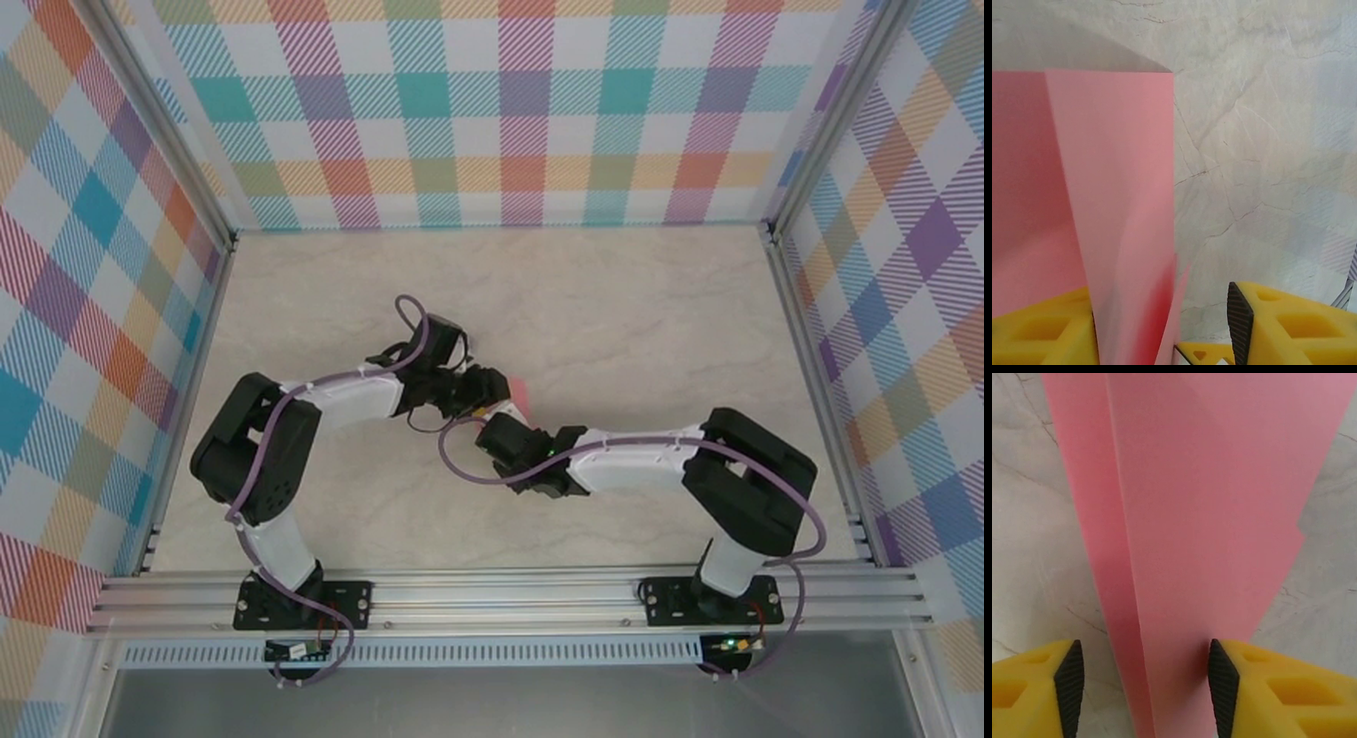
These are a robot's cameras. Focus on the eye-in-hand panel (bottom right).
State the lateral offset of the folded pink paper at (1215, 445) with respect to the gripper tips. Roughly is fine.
To line the gripper up with the folded pink paper at (1215, 445), it needs to move 2 centimeters to the right.
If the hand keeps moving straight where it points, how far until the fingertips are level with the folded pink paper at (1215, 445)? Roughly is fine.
Ignoring sideways offset, the folded pink paper at (1215, 445) is ahead of the fingertips along the tool axis by 4 centimeters.
